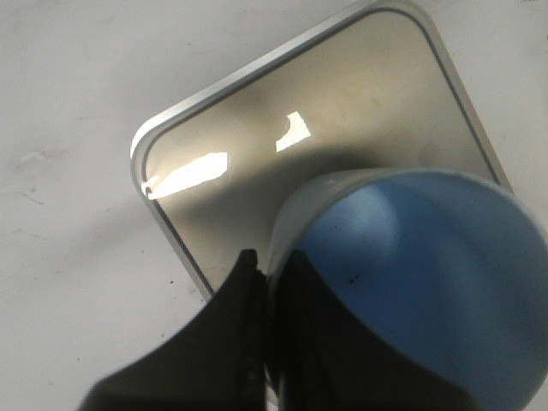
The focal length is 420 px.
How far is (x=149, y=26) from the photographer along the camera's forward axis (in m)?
0.204

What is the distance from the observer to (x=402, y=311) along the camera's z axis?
0.170 m

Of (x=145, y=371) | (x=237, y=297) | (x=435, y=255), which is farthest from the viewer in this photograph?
(x=435, y=255)

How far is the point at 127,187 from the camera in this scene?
8.41 inches

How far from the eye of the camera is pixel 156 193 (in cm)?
17.8

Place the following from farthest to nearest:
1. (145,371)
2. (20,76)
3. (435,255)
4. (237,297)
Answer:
(20,76), (435,255), (237,297), (145,371)

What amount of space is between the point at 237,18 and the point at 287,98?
59 millimetres

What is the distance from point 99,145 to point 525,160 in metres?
0.217

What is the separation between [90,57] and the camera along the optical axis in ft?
0.673

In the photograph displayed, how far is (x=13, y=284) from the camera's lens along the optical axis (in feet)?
0.710

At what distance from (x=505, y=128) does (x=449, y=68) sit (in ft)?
0.142

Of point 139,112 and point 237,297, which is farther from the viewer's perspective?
point 139,112

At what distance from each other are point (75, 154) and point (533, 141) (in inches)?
9.14

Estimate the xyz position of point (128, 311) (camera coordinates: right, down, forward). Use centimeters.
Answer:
(-7.6, 6.5, 22.1)

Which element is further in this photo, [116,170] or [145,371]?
[116,170]

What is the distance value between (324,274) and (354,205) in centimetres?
3.5

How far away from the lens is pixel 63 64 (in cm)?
20.5

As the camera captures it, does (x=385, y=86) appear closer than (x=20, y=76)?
Yes

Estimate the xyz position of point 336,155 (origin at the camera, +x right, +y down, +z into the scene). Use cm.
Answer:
(2.6, -1.3, 17.9)

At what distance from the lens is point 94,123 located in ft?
0.685

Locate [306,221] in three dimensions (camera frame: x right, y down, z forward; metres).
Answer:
(0.012, 0.013, 0.161)

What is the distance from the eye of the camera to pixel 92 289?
21.9 centimetres

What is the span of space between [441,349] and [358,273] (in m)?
0.052
